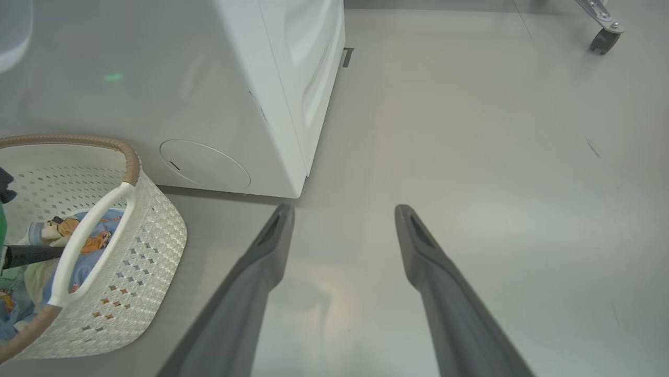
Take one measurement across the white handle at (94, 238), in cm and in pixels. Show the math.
True size ≈ 10.5 cm
Opposite edges: (53, 305), (129, 184)
Size in the image = √((129 − 53)² + (305 − 184)²) = 143 px
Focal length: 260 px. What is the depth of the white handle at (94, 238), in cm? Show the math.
Depth = focal length × true size ÷ size in the image = 260 × 10.5 ÷ 143 = 19.1 cm
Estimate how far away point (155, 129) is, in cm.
25.8
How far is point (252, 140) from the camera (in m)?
0.254
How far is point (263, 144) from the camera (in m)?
0.258
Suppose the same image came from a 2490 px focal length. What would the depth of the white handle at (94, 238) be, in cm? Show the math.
Depth = focal length × true size ÷ size in the image = 2490 × 10.5 ÷ 143 = 182.8 cm
